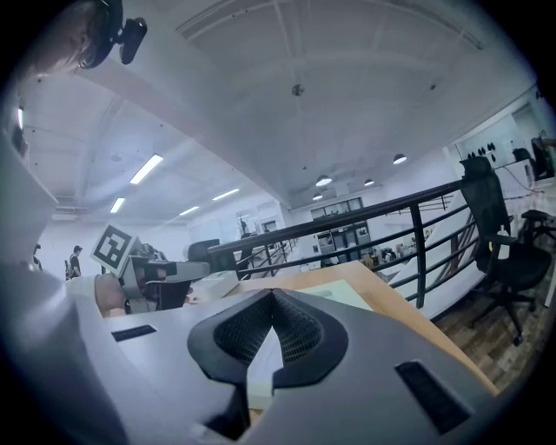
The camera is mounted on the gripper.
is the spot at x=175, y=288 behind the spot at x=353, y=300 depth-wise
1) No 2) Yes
1)
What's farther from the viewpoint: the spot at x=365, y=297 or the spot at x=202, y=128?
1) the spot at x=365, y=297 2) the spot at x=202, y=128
2)
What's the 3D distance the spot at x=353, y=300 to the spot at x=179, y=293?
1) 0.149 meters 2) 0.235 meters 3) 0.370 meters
3)
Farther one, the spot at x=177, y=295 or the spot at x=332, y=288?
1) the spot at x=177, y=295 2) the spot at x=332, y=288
2)
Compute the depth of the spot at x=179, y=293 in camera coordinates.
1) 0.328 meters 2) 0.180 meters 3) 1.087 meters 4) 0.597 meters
2)
